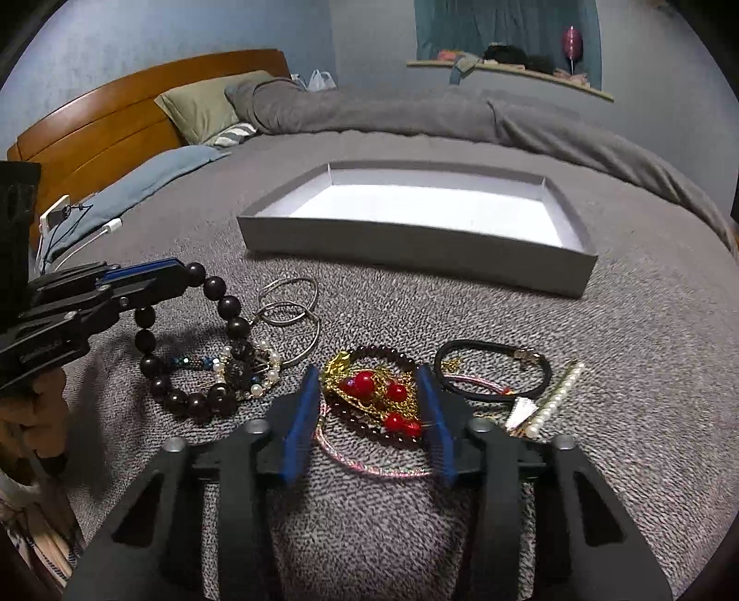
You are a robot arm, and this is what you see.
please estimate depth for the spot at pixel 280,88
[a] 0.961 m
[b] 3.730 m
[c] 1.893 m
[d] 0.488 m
a
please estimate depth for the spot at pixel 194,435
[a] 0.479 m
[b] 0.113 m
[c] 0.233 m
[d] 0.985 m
b
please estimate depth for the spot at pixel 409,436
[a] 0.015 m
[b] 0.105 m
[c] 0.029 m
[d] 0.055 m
b
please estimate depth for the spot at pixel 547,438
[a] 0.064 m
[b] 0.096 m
b
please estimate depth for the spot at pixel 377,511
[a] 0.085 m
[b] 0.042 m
a
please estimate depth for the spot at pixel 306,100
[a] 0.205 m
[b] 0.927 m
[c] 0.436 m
b
